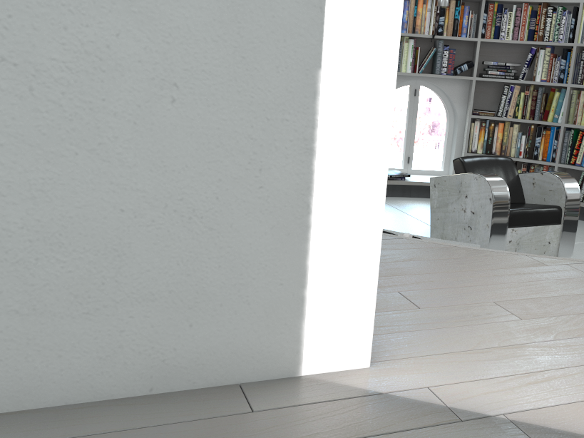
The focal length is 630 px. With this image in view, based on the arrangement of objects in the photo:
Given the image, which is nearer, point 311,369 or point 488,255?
point 311,369

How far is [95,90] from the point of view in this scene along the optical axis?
3.51 feet

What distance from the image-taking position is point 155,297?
1.19 metres

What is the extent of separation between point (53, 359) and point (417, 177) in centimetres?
601

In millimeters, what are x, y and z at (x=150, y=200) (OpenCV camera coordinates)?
(-253, -33, 1144)

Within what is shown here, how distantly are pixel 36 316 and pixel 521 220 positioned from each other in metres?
3.77

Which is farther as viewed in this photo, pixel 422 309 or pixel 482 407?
pixel 422 309

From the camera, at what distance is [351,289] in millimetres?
1323

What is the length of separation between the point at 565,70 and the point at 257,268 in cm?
569

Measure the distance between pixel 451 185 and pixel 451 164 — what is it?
8.25ft

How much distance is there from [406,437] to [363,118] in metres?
0.60

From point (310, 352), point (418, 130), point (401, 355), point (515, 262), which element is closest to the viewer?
point (310, 352)

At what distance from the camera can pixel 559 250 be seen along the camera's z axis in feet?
14.7

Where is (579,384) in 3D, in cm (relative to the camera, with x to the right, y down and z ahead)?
(63, 36, 135)

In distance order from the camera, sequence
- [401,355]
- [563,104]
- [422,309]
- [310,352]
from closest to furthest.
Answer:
[310,352], [401,355], [422,309], [563,104]

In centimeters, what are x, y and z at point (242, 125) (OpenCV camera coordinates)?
(-9, -17, 116)

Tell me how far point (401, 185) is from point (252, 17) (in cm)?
559

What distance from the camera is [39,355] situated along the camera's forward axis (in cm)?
115

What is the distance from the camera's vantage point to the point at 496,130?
20.9ft

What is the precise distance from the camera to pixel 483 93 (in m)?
6.60

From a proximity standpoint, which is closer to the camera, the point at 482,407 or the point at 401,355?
the point at 482,407

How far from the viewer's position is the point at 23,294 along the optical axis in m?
1.12

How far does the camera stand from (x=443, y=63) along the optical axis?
248 inches
